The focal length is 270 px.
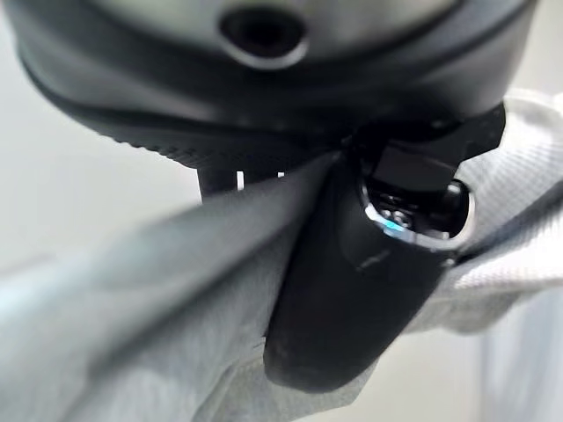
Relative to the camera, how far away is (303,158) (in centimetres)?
7.2

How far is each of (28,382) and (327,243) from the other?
0.234 ft

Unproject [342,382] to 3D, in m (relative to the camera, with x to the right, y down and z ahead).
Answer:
(0.016, 0.052, 0.087)

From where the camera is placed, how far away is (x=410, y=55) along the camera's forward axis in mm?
46

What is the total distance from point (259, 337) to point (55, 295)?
56mm

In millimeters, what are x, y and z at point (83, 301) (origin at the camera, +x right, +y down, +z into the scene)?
(-48, 18, 61)

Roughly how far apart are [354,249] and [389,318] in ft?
0.077

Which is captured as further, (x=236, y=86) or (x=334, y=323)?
(x=334, y=323)

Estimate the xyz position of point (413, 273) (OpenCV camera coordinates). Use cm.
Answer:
(2.8, 1.2, 6.2)

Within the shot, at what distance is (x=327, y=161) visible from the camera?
71mm

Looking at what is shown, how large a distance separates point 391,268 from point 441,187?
0.022 meters

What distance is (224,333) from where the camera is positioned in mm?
79

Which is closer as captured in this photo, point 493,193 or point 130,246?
point 130,246

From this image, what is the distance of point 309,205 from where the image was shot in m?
0.073

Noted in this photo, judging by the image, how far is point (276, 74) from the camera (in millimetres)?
49

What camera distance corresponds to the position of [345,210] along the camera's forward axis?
6.2 cm

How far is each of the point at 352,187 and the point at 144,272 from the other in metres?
0.053

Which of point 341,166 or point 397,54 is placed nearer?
point 397,54

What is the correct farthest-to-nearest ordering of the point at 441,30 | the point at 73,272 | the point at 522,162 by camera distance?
the point at 522,162 → the point at 73,272 → the point at 441,30

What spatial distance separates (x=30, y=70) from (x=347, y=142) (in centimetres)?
6.7

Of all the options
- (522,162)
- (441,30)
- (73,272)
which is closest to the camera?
(441,30)

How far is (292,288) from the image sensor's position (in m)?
0.079

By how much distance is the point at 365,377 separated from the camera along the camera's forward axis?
13.1 cm
